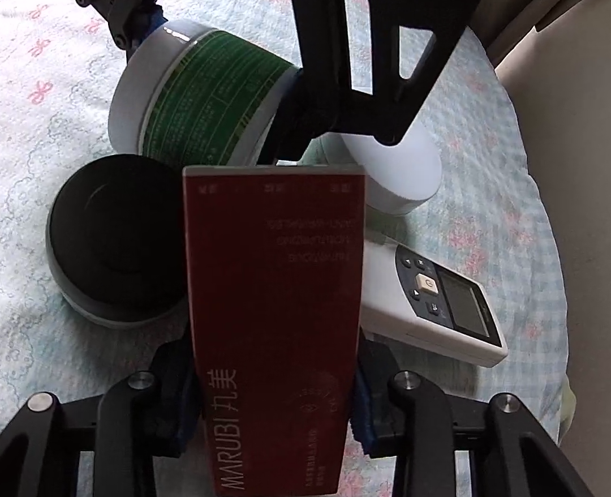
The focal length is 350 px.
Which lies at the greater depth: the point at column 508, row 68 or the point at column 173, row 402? the point at column 508, row 68
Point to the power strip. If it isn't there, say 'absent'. absent
